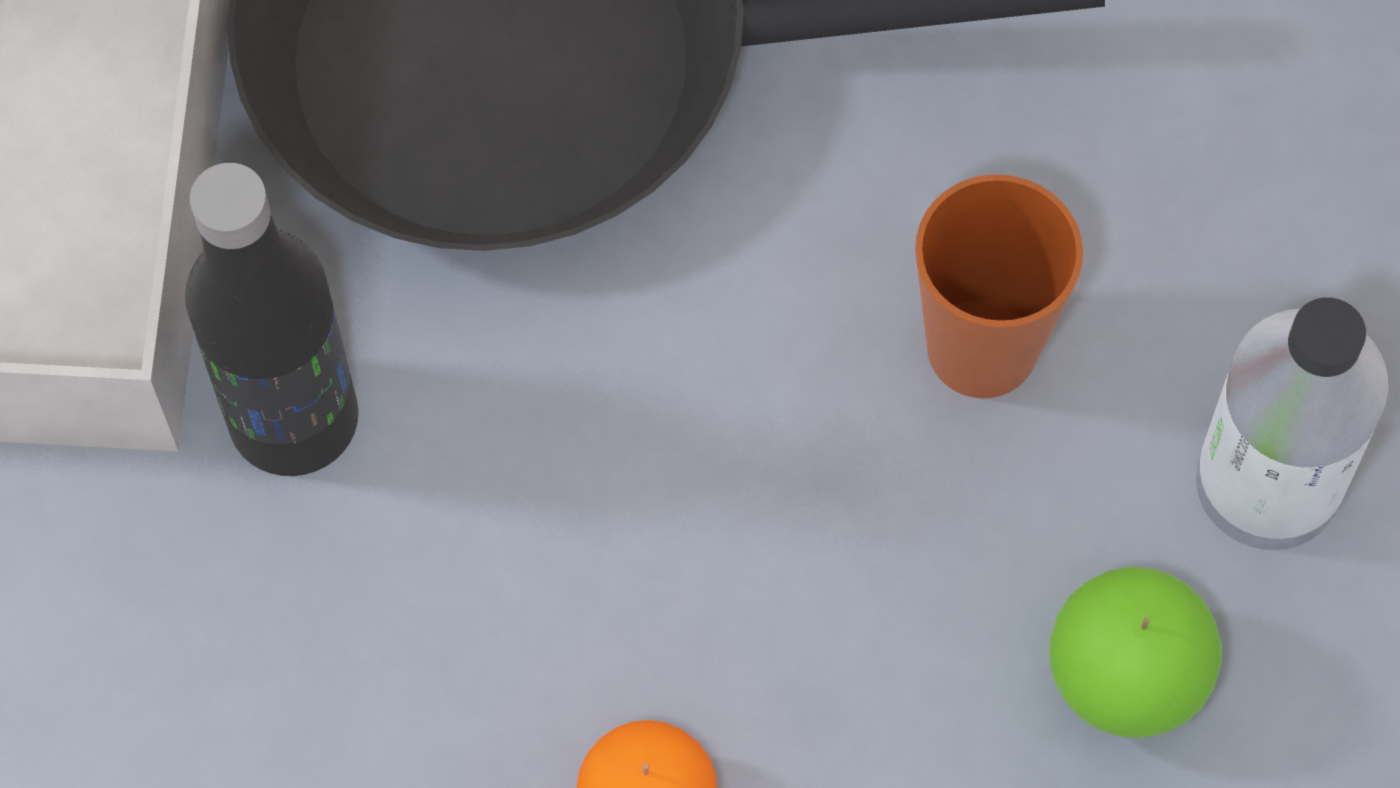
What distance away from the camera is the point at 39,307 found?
64.14 inches

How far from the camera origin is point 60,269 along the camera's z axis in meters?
1.637

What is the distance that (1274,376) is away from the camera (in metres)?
1.463

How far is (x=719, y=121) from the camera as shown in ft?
5.470

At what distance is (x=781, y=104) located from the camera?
167.1cm

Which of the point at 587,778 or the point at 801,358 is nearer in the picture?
the point at 587,778

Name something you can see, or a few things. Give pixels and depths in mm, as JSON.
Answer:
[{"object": "cup", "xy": [994, 275], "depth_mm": 1607}]

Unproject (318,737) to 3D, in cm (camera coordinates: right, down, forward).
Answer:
(-16.8, 15.1, 155.3)

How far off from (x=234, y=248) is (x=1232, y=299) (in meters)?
0.487

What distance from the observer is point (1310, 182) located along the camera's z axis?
5.425ft

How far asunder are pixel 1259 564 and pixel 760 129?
1.023 feet

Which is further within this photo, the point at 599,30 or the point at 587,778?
the point at 599,30

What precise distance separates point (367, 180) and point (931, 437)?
0.291 meters

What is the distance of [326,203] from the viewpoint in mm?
1602

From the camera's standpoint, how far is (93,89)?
5.486 ft

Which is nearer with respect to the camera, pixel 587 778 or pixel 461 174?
pixel 587 778

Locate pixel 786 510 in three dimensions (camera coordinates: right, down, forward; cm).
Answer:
(3.9, 5.3, 159.2)

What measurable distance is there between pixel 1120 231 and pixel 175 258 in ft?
1.432
